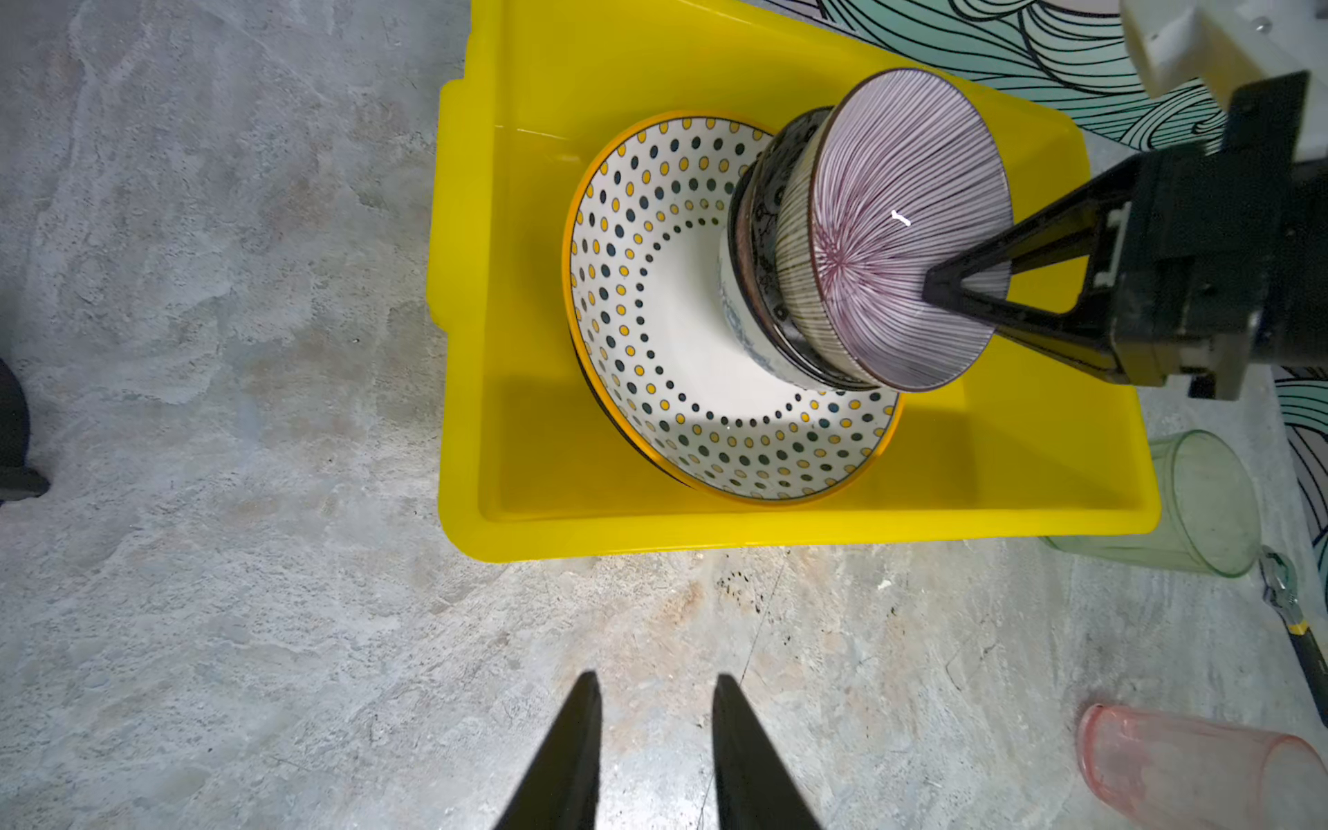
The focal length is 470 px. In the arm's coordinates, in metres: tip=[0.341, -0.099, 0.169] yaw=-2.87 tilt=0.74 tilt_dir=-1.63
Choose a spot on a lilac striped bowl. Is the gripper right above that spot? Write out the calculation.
Lilac striped bowl: pixel (890, 215)
Going straight down, the gripper lands at: (562, 602)
Error right in the picture ≈ 0.124 m
Error up in the picture ≈ 0.157 m
Picture right, in the arm's axes = (cos(yaw), sin(yaw)) = (cos(-2.87), sin(-2.87)) = (-0.963, -0.268)
Picture up, in the arm's axes = (-sin(yaw), cos(yaw)) = (0.268, -0.963)
Move = error right × picture right + error up × picture up = 0.124 × (-0.963, -0.268) + 0.157 × (0.268, -0.963) = (-0.077, -0.184) m
Target = tip + move = (0.341, -0.099) + (-0.077, -0.184) = (0.264, -0.283) m
Length of the move = √((-0.077)² + (-0.184)²) = 0.199 m
Lined up (within 0.02 m)? 0.199 ≥ 0.02, so no
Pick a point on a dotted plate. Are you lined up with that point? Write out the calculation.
Dotted plate: pixel (646, 324)
Going straight down, the gripper lands at: (562, 602)
Error right in the picture ≈ 0.035 m
Error up in the picture ≈ 0.133 m
Picture right, in the arm's axes = (cos(yaw), sin(yaw)) = (cos(-2.87), sin(-2.87)) = (-0.963, -0.268)
Picture up, in the arm's axes = (-sin(yaw), cos(yaw)) = (0.268, -0.963)
Move = error right × picture right + error up × picture up = 0.035 × (-0.963, -0.268) + 0.133 × (0.268, -0.963) = (0.002, -0.137) m
Target = tip + move = (0.341, -0.099) + (0.002, -0.137) = (0.343, -0.236) m
Length of the move = √(0.002² + (-0.137)²) = 0.137 m
Lined up (within 0.02 m)? 0.137 ≥ 0.02, so no
